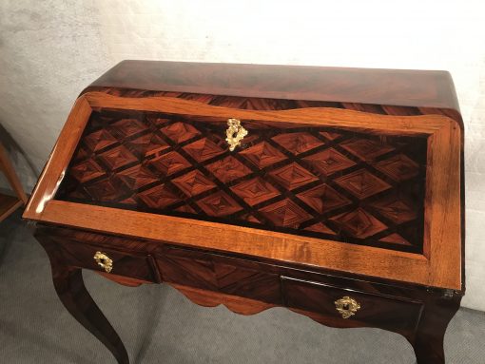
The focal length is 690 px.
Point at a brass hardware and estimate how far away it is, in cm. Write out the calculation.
Location: (233, 131)
Edges: (231, 151), (236, 119)
Span in the image = sqrt((236 - 231)**2 + (151 - 119)**2) = 32 px
True span ~ 6.5 cm
Distance = focal length * true span / span in the image = 690 * 6.5 / 32 = 140.2 cm
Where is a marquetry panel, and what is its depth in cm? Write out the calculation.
Location: (256, 175)
Edges: (73, 158), (424, 192)
Span in the image = sqrt((424 - 73)**2 + (192 - 158)**2) = 353 px
True span ~ 66.9 cm
Distance = focal length * true span / span in the image = 690 * 66.9 / 353 = 130.8 cm
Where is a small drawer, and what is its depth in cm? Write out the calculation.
Location: (351, 304)
Edges: (282, 291), (418, 318)
Span in the image = sqrt((418 - 282)**2 + (318 - 291)**2) = 139 px
True span ~ 25.1 cm
Distance = focal length * true span / span in the image = 690 * 25.1 / 139 = 124.6 cm
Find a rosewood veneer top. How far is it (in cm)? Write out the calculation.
Location: (288, 83)
Edges: (86, 88), (454, 91)
Span in the image = sqrt((454 - 86)**2 + (91 - 88)**2) = 368 px
True span ~ 76.8 cm
Distance = focal length * true span / span in the image = 690 * 76.8 / 368 = 144.0 cm
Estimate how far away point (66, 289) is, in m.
1.506
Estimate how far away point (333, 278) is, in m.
1.196
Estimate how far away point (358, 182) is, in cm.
125.9
